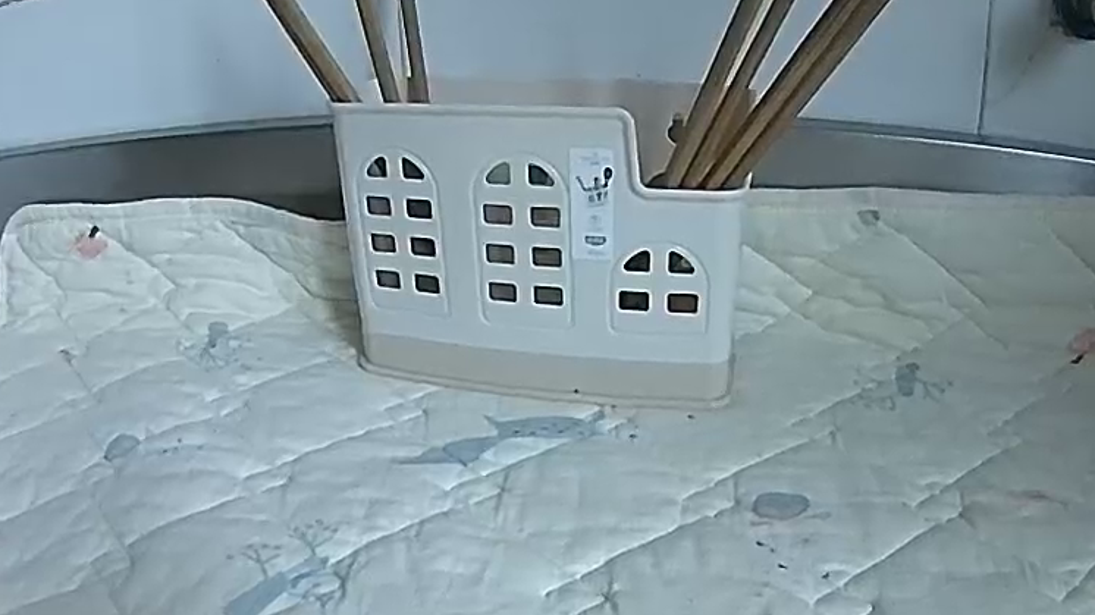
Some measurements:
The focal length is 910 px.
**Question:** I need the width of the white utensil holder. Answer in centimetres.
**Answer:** 18.8 centimeters

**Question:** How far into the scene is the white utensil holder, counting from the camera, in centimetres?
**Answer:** 41.0 centimeters

